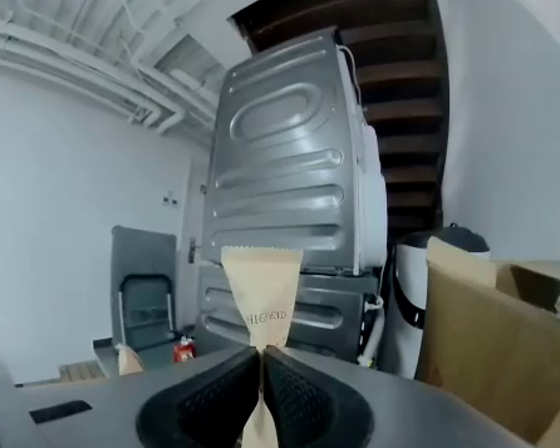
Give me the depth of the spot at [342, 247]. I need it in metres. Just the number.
0.397
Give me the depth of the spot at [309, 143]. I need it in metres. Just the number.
0.481
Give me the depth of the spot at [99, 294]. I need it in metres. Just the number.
1.190
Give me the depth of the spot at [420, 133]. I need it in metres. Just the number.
1.311
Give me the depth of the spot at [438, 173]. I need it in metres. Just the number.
1.360
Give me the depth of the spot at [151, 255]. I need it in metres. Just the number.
1.503
